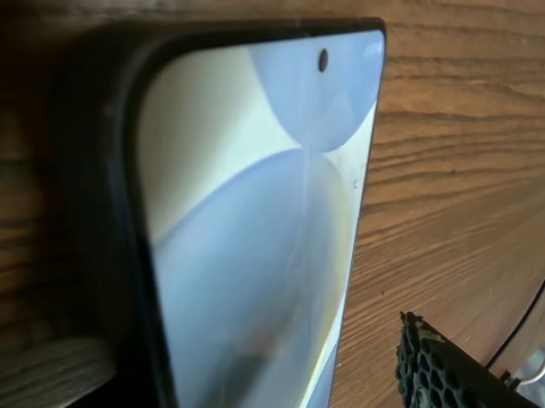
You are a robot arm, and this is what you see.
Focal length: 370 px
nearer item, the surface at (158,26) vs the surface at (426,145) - The surface at (158,26)
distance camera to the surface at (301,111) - 0.077m
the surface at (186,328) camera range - 0.076m
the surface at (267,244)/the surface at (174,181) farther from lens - The surface at (267,244)
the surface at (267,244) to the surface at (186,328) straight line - 0.024m
